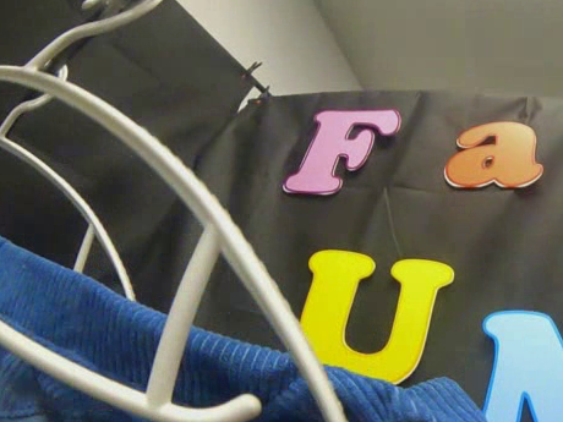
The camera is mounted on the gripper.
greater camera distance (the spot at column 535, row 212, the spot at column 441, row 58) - The spot at column 441, row 58
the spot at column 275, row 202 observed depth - 952mm
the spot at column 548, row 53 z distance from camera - 1709mm
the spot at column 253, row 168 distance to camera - 1055mm
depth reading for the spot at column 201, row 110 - 1208mm
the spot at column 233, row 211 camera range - 984mm
